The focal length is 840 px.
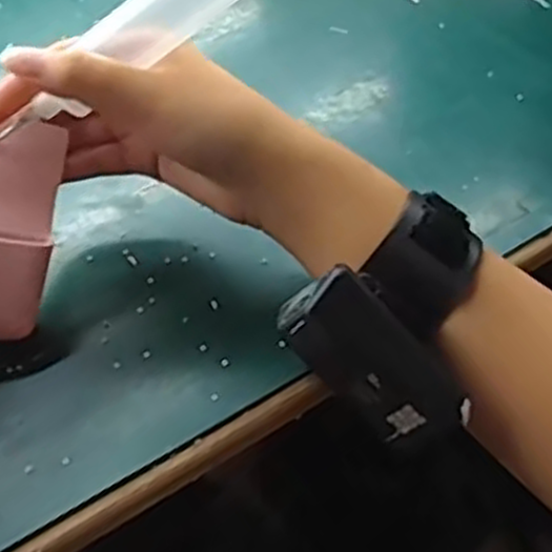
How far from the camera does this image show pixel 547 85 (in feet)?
1.564

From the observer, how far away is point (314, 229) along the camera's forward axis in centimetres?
32.9

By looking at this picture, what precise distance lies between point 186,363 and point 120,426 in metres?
0.036

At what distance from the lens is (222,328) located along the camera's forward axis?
35.2cm

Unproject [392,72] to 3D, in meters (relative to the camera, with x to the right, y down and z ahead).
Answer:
(0.068, -0.119, 0.476)

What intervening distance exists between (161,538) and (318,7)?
0.421 m

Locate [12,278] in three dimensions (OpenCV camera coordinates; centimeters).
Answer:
(-10.0, 0.0, 32.7)

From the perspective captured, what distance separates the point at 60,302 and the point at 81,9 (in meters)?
0.233

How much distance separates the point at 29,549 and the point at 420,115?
29.1 centimetres

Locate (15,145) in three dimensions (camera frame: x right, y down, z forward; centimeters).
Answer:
(-10.7, -5.4, 34.7)

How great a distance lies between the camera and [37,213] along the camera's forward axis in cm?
34.9

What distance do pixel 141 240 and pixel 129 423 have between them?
0.313ft

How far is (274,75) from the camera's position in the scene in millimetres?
483

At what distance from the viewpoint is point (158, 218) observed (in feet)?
1.294

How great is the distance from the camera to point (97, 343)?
35.0 cm

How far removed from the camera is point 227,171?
326mm

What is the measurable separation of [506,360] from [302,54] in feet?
0.831

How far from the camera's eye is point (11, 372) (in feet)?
1.115
